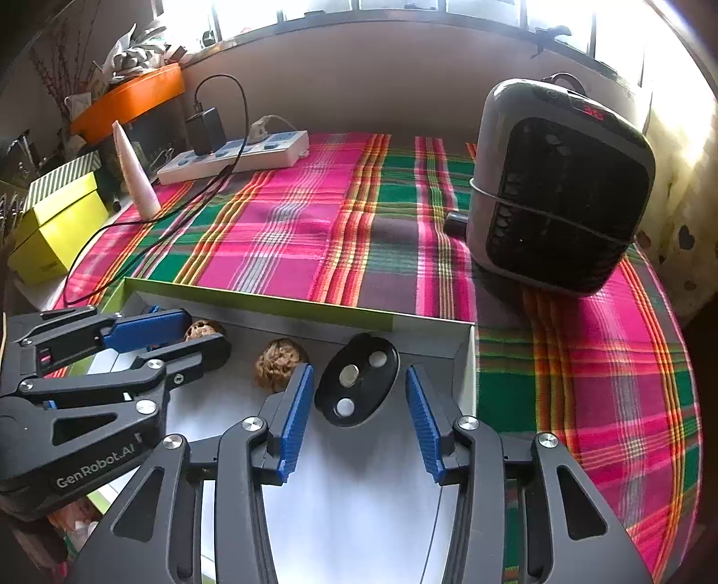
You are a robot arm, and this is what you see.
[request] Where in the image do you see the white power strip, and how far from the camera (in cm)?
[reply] (271, 157), 29.6 centimeters
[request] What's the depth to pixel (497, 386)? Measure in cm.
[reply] 13.2 centimeters
